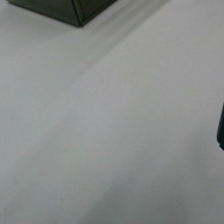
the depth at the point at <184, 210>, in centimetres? approx. 11.8 cm
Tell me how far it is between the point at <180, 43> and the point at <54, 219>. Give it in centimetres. approx. 14.5 cm
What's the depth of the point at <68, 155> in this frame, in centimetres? approx. 14.6 cm
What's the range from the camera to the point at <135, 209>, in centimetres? approx. 12.1 cm
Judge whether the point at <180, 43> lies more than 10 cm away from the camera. yes
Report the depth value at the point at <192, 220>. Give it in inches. approx. 4.5 in
